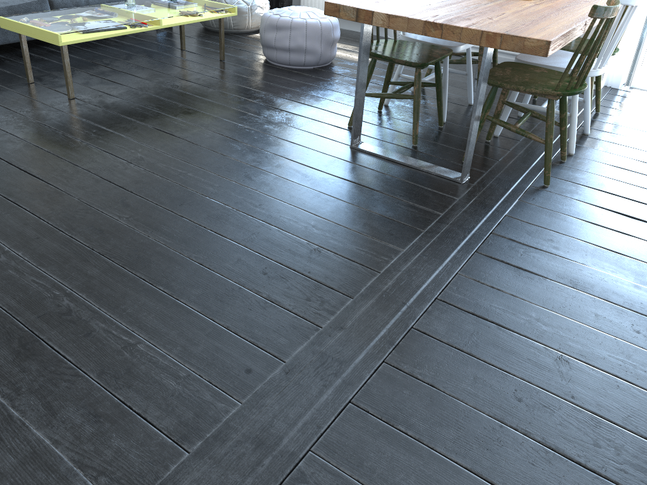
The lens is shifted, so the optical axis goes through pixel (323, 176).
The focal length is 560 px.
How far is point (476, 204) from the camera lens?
2378mm

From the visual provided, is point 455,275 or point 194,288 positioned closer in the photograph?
point 194,288

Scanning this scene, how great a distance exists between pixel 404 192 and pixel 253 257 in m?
0.81

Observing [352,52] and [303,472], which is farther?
[352,52]

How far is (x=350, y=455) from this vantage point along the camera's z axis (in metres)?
1.27

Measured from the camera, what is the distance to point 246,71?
3.97 m

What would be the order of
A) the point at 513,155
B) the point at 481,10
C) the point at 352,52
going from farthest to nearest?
1. the point at 352,52
2. the point at 513,155
3. the point at 481,10

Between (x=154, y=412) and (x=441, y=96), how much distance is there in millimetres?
2296

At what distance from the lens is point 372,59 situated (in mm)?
2946

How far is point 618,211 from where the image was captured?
240 cm

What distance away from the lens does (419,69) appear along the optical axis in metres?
2.82

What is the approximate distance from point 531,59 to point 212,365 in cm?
231

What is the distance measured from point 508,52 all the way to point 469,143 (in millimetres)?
2366

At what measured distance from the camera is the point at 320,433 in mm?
1318

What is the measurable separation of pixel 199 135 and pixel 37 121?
865 millimetres

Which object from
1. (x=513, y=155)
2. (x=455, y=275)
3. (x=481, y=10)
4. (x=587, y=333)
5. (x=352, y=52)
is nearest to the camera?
(x=587, y=333)

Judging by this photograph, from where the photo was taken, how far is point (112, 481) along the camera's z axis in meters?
1.18

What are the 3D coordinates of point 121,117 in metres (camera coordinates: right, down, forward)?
(-1.10, -0.32, 3.04)

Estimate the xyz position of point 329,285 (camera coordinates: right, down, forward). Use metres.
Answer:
(0.02, 0.36, 1.82)

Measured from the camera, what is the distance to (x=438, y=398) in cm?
143

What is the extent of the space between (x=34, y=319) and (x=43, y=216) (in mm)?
596

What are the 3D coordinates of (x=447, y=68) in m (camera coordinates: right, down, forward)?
(0.71, -0.62, 3.18)

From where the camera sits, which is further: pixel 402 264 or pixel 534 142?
pixel 534 142
